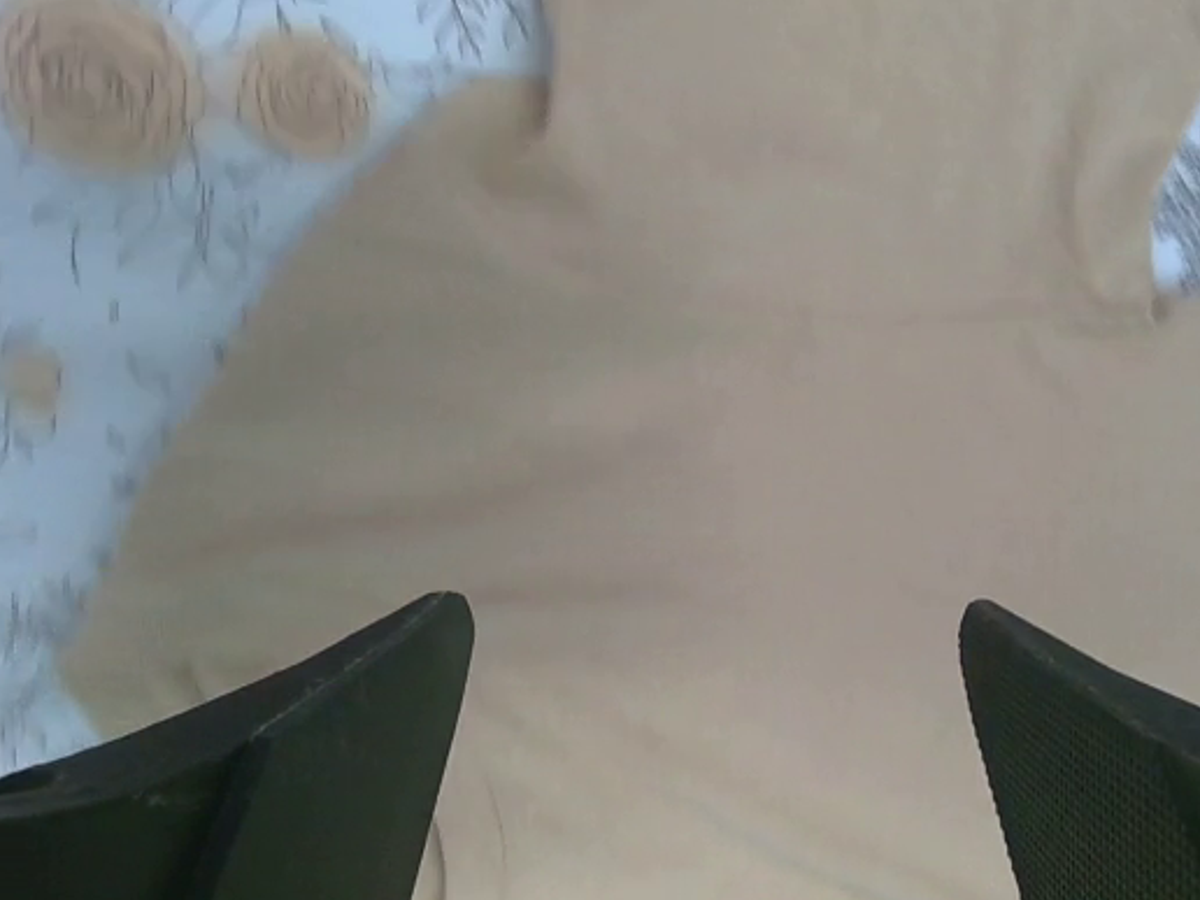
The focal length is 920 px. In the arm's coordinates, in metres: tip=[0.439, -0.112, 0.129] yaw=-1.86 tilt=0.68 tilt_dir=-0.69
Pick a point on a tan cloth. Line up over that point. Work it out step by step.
Tan cloth: at (573, 387)
Spot straight below the gripper: (596, 478)
Error right in the image ≈ -0.005 m
Error up in the image ≈ 0.025 m
Image right, in the arm's axes = (cos(yaw), sin(yaw)) = (cos(-1.86), sin(-1.86)) = (-0.285, -0.958)
Image up, in the arm's axes = (-sin(yaw), cos(yaw)) = (0.958, -0.285)
Move = error right × image right + error up × image up = -0.005 × (-0.285, -0.958) + 0.025 × (0.958, -0.285) = (0.025, -0.002) m
Target = tip + move = (0.439, -0.112) + (0.025, -0.002) = (0.464, -0.114) m
Length of the move = √(0.025² + (-0.002)²) = 0.025 m
Lined up before the move (within 0.02 m)? 0.025 ≥ 0.02, so no
